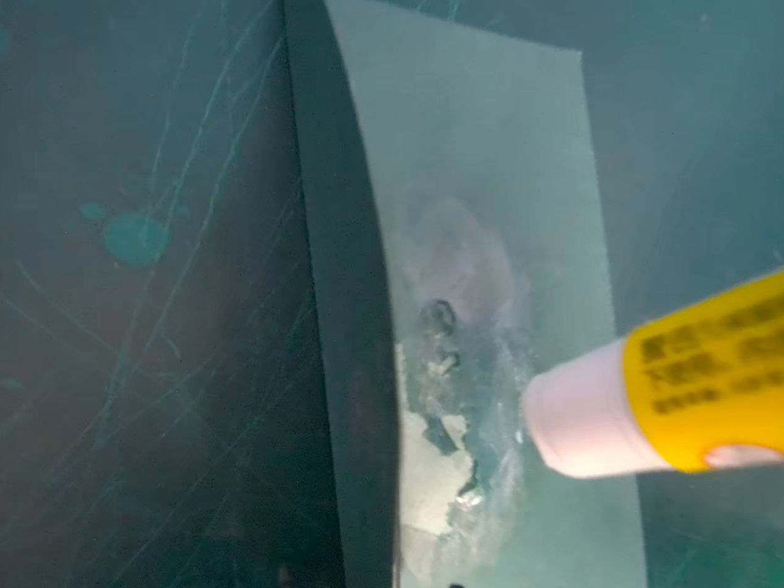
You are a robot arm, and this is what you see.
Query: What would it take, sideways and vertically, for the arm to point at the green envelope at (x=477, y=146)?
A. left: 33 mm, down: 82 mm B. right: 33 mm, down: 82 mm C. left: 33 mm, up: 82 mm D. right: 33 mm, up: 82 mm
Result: D.
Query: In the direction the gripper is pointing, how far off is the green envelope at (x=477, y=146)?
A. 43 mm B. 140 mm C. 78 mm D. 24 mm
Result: C.
